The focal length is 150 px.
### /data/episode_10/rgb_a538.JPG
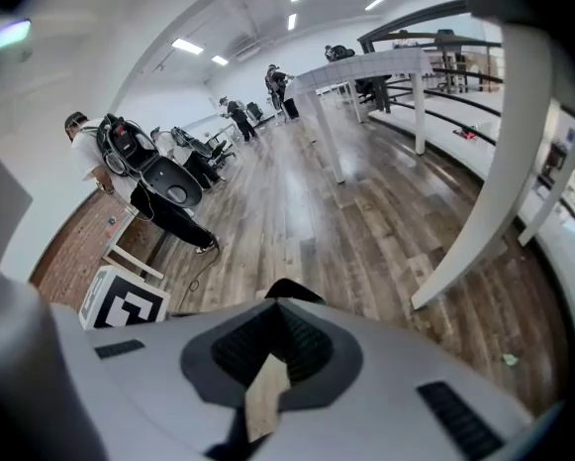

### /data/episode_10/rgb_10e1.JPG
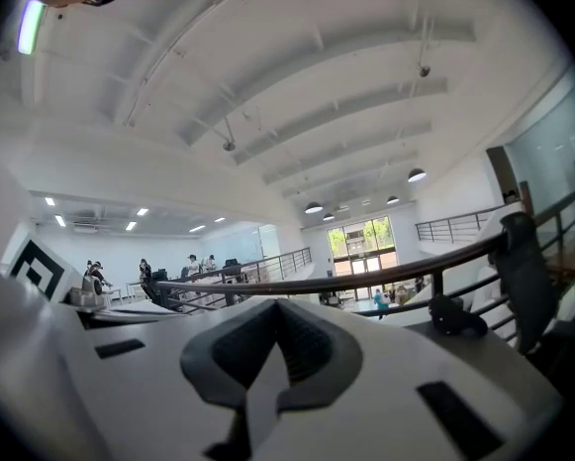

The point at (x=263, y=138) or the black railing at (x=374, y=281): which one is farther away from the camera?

point at (x=263, y=138)

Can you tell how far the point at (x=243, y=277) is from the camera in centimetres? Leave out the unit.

402

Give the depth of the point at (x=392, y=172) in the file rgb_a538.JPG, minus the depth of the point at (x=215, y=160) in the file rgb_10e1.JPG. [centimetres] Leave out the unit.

-213

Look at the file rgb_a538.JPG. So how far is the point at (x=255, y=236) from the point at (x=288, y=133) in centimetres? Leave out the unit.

249

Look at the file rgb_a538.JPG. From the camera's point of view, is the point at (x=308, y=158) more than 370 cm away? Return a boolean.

false

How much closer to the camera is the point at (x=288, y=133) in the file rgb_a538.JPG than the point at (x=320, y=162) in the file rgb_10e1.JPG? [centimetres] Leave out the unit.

167

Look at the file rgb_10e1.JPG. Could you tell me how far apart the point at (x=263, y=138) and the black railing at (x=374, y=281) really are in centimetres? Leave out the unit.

362

